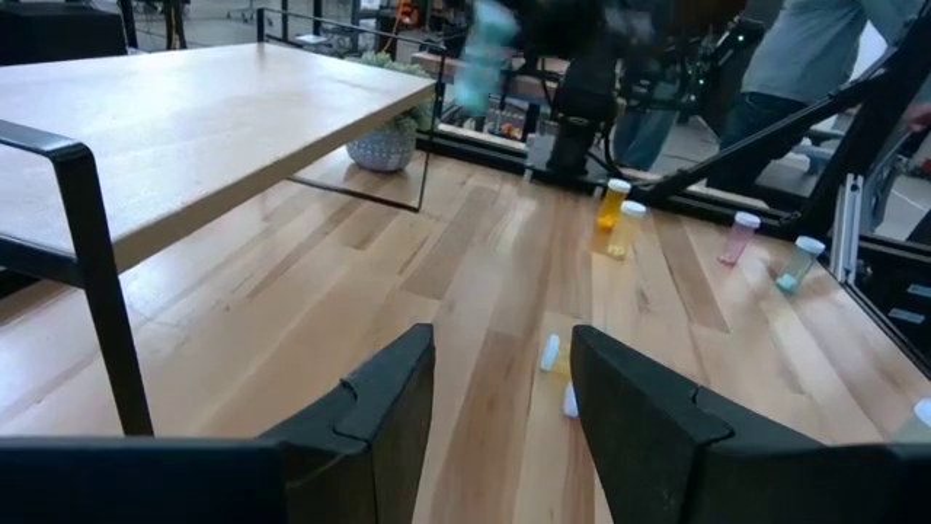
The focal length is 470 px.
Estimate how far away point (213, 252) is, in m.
0.408
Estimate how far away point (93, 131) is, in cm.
21.7
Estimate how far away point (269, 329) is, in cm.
34.1
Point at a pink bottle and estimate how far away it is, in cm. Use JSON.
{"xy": [745, 227], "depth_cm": 55.9}
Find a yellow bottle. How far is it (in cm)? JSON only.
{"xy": [618, 188], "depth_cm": 57.5}
